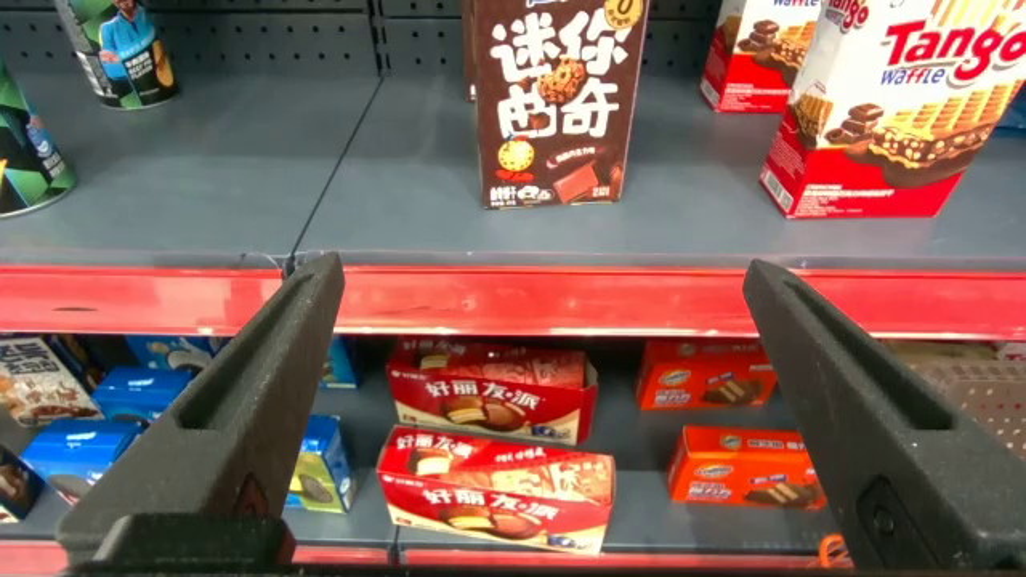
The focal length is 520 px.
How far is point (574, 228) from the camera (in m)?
0.317
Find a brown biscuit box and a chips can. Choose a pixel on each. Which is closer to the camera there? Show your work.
Brown biscuit box: at (557, 48), depth ≈ 27.5 cm
Chips can: at (108, 26), depth ≈ 39.6 cm
Depths: 27.5 < 39.6
Closer to the camera: brown biscuit box
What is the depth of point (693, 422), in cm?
67.0
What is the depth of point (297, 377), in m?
0.094
